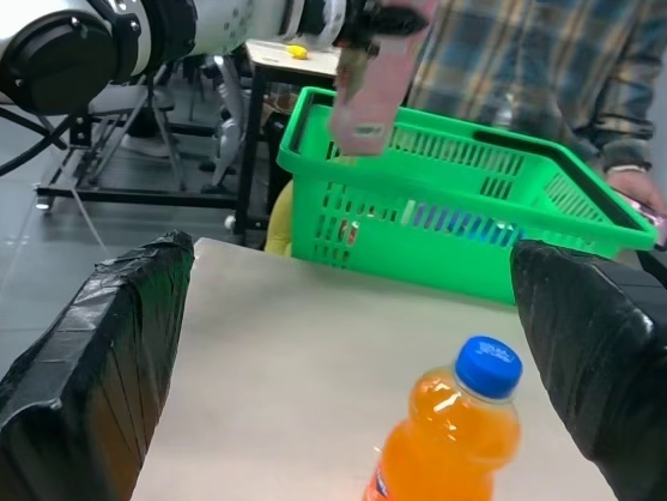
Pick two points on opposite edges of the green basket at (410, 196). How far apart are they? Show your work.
True span: about 37.8 cm
Edges: (281, 167), (646, 250)
Span in the image = sqrt((646 - 281)^2 + (250 - 167)^2) = 374 px
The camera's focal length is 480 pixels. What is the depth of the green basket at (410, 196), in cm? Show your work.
Depth = focal length * true span / span in the image = 480 * 37.8 / 374 = 48.5 cm
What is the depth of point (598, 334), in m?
0.071
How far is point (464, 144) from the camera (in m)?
0.709
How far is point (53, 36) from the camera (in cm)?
23.7
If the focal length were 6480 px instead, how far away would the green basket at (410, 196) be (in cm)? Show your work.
Depth = focal length * true span / span in the image = 6480 * 37.8 / 374 = 654.9 cm
